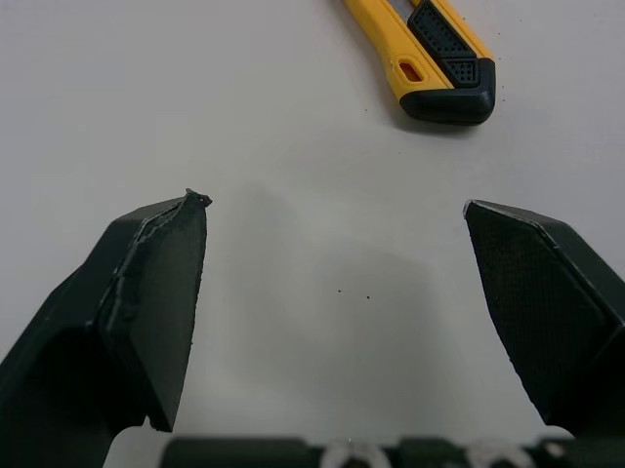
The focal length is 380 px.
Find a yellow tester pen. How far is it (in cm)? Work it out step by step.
Pixel: (439, 67)
Endpoints: (387, 75), (470, 31)
Apparent span = √((470 − 387)² + (75 − 31)²) = 94 px
Actual span ≈ 3.4 cm
Depth = focal length × actual span ÷ apparent span = 380 × 3.4 ÷ 94 = 13.7 cm
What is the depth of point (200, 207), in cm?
9.2
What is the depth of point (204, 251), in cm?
9.5
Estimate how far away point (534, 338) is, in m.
0.069
